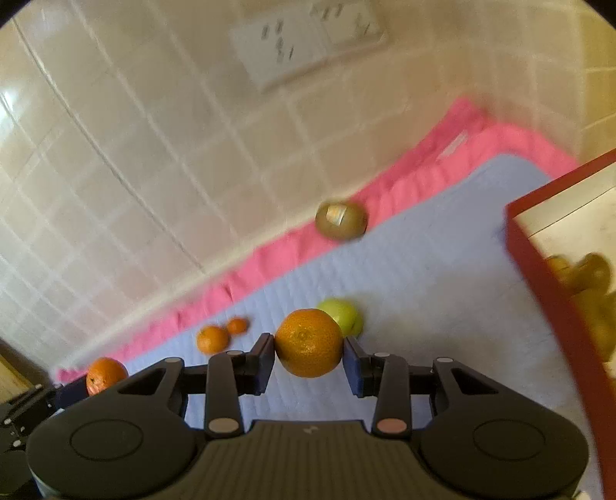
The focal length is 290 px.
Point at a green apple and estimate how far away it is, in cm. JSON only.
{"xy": [343, 311], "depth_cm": 26.7}
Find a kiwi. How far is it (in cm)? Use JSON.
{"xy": [343, 221], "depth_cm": 34.4}
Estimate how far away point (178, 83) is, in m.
0.245
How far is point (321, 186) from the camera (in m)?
0.389
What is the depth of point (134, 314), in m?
0.438
